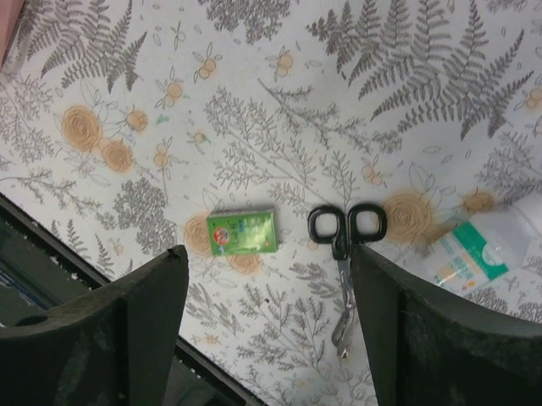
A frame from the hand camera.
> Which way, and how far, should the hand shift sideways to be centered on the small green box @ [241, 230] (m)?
0.024 metres left
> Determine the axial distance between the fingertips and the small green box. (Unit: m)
0.100 metres
